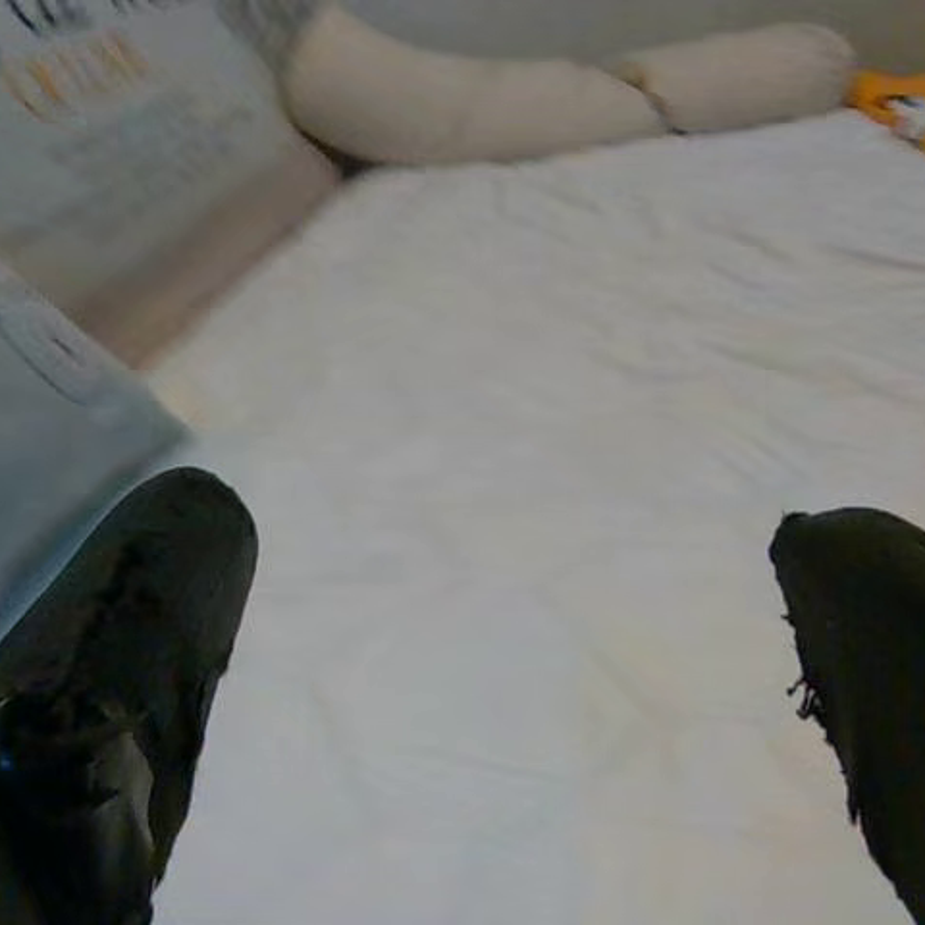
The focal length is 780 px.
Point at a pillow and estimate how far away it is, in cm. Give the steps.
Position in the image: (561, 114)
Endpoints: (288, 66), (601, 143)
Apparent size = √((601 - 288)² + (143 - 66)²) = 322 px
Actual size ≈ 41.2 cm
Depth = focal length × actual size / apparent size = 780 × 41.2 / 322 = 99.8 cm
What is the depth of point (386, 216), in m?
0.88
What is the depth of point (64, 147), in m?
0.62
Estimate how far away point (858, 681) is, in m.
0.08
